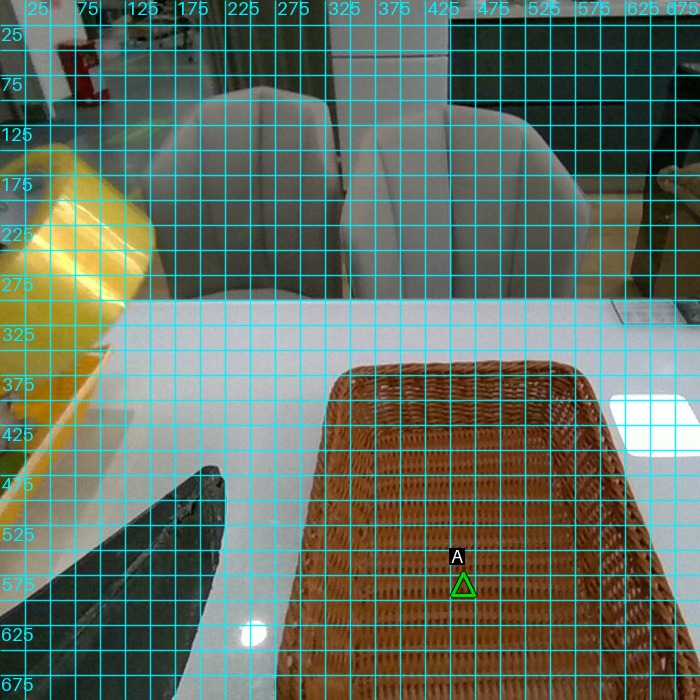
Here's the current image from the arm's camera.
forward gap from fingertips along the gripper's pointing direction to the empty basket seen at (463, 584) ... 22.2 cm.
